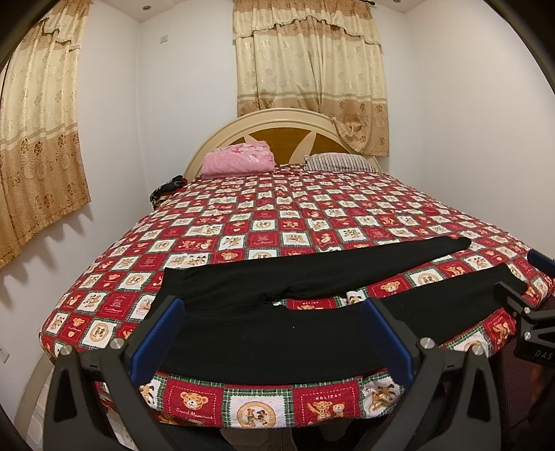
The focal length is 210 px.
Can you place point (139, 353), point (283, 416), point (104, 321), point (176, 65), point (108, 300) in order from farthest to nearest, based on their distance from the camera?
point (176, 65), point (108, 300), point (104, 321), point (283, 416), point (139, 353)

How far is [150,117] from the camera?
5.483 ft

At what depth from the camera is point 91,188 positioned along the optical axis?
1.154 m

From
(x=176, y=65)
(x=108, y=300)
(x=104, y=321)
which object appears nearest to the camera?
(x=104, y=321)

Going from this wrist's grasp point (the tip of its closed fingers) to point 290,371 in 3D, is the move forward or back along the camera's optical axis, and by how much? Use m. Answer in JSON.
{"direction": "forward", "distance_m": 0.123}

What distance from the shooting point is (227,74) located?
1.538 meters

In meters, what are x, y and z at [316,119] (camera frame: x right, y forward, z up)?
(0.414, 1.689, 1.068)

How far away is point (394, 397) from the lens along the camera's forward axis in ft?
0.648

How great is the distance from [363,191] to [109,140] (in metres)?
1.982

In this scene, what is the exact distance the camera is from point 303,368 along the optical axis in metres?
0.256

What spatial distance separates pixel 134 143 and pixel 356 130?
2190mm

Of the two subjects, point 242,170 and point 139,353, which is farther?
point 242,170

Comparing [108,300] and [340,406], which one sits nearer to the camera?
[340,406]

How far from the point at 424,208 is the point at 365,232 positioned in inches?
17.56

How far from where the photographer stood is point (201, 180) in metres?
1.606

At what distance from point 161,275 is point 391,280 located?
0.542 metres

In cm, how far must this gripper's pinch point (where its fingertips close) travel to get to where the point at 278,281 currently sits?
29.8

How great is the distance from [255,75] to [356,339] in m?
2.059

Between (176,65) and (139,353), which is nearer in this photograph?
(139,353)

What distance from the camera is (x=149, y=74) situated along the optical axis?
145.0 centimetres

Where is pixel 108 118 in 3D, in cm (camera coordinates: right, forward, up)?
(-140.7, 121.5, 102.4)

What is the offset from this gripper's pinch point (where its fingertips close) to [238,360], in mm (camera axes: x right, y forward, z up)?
(-47, 142, -149)

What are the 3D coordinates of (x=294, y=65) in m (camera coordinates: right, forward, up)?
(0.218, 1.477, 1.578)

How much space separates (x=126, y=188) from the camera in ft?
5.292

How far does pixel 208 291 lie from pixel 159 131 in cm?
203.8

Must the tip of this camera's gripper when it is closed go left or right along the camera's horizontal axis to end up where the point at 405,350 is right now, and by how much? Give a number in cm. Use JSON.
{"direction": "right", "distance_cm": 5.4}

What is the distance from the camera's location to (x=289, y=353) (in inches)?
10.99
